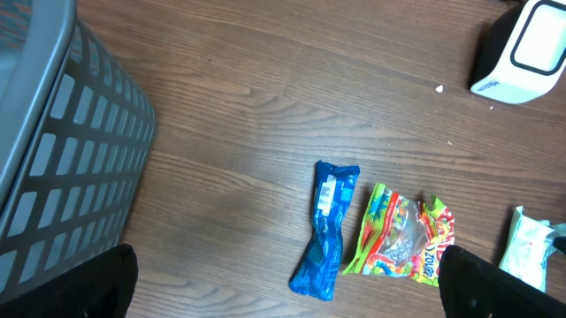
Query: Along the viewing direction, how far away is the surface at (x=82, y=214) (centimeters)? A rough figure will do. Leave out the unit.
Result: 25
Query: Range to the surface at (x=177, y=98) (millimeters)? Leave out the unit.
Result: 407
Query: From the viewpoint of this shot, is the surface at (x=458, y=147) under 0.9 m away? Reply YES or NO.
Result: YES
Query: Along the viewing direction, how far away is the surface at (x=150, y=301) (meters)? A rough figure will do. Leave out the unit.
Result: 0.39
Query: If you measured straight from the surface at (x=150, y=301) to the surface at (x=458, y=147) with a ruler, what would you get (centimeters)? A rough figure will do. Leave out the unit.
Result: 50
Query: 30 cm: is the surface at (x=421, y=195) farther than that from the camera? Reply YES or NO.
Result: YES
